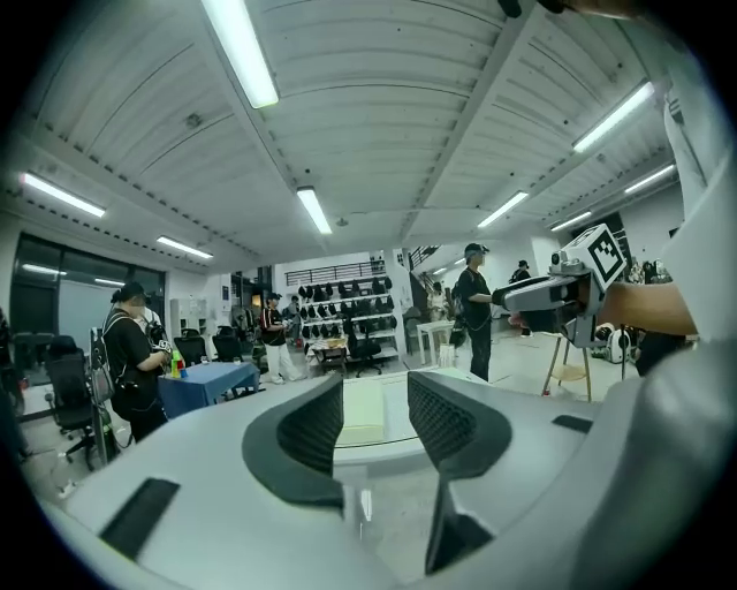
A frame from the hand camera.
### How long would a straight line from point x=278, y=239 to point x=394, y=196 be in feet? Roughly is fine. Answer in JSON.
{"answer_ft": 8}

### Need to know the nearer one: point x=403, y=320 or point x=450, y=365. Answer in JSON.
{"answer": "point x=450, y=365"}

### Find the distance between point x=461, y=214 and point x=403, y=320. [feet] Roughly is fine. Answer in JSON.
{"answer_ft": 9}

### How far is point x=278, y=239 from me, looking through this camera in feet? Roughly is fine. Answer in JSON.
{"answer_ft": 11}

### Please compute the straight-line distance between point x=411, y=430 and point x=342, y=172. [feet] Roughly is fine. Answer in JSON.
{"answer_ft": 8}

